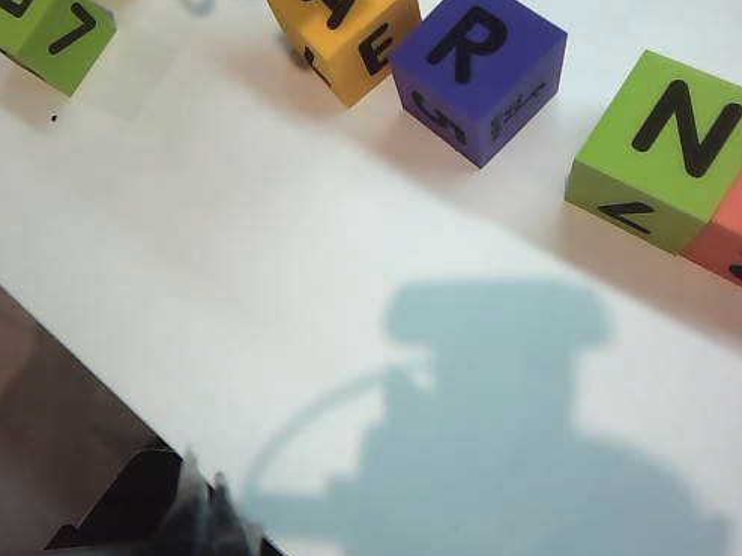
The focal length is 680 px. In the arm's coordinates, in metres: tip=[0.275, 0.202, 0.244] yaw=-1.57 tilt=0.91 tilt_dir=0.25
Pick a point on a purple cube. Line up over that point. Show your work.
Purple cube: at (478, 68)
Going straight down, the gripper lands at: (406, 478)
Offset right in the picture ~ 0.042 m
Offset up in the picture ~ 0.158 m
Picture right, in the arm's axes = (cos(yaw), sin(yaw)) = (cos(-1.57), sin(-1.57)) = (0.001, -1.000)
Picture up, in the arm's axes = (-sin(yaw), cos(yaw)) = (1.000, 0.001)
Move = offset right * picture right + offset up * picture up = 0.042 * (0.001, -1.000) + 0.158 * (1.000, 0.001) = (0.158, -0.042) m
Target = tip + move = (0.275, 0.202) + (0.158, -0.042) = (0.433, 0.160) m
Distance to move = sqrt(0.158**2 + (-0.042)**2) = 0.163 m
Already lined up (within 0.02 m)? 0.163 >= 0.02, so no
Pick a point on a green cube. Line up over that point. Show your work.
Green cube: at (27, 8)
Going straight down, the gripper lands at: (406, 478)
Offset right in the picture ~ -0.182 m
Offset up in the picture ~ 0.230 m
Picture right, in the arm's axes = (cos(yaw), sin(yaw)) = (cos(-1.57), sin(-1.57)) = (0.001, -1.000)
Picture up, in the arm's axes = (-sin(yaw), cos(yaw)) = (1.000, 0.001)
Move = offset right * picture right + offset up * picture up = -0.182 * (0.001, -1.000) + 0.230 * (1.000, 0.001) = (0.230, 0.182) m
Target = tip + move = (0.275, 0.202) + (0.230, 0.182) = (0.505, 0.384) m
Distance to move = sqrt(0.230**2 + 0.182**2) = 0.293 m
Already lined up (within 0.02 m)? 0.293 >= 0.02, so no
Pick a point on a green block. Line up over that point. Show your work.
Green block: at (655, 170)
Going straight down, the gripper lands at: (406, 478)
Offset right in the picture ~ 0.100 m
Offset up in the picture ~ 0.107 m
Picture right, in the arm's axes = (cos(yaw), sin(yaw)) = (cos(-1.57), sin(-1.57)) = (0.001, -1.000)
Picture up, in the arm's axes = (-sin(yaw), cos(yaw)) = (1.000, 0.001)
Move = offset right * picture right + offset up * picture up = 0.100 * (0.001, -1.000) + 0.107 * (1.000, 0.001) = (0.107, -0.100) m
Target = tip + move = (0.275, 0.202) + (0.107, -0.100) = (0.382, 0.102) m
Distance to move = sqrt(0.107**2 + (-0.100)**2) = 0.146 m
Already lined up (within 0.02 m)? 0.146 >= 0.02, so no
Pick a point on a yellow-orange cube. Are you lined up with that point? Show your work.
Yellow-orange cube: at (344, 5)
Going straight down, the gripper lands at: (406, 478)
Offset right in the picture ~ -0.012 m
Offset up in the picture ~ 0.198 m
Picture right, in the arm's axes = (cos(yaw), sin(yaw)) = (cos(-1.57), sin(-1.57)) = (0.001, -1.000)
Picture up, in the arm's axes = (-sin(yaw), cos(yaw)) = (1.000, 0.001)
Move = offset right * picture right + offset up * picture up = -0.012 * (0.001, -1.000) + 0.198 * (1.000, 0.001) = (0.198, 0.012) m
Target = tip + move = (0.275, 0.202) + (0.198, 0.012) = (0.473, 0.214) m
Distance to move = sqrt(0.198**2 + 0.012**2) = 0.198 m
Lined up (within 0.02 m)? 0.198 >= 0.02, so no
